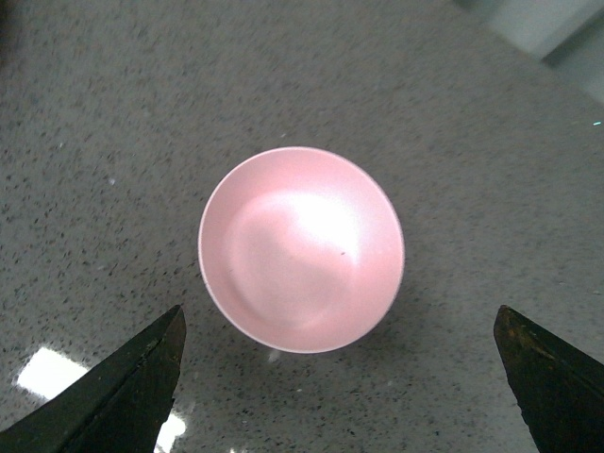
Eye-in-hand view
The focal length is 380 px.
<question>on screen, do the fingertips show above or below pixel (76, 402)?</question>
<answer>The fingertips appear above pixel (76, 402) in the picture.</answer>
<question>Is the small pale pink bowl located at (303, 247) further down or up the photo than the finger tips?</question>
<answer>In the photo, the small pale pink bowl located at (303, 247) appears further up.</answer>
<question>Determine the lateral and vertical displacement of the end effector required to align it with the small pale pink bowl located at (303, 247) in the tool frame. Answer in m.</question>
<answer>You'd move 0.008 meters to the left and 0.073 meters down.</answer>
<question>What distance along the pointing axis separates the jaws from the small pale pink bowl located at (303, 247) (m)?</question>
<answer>Estimated 0.147 meters.</answer>
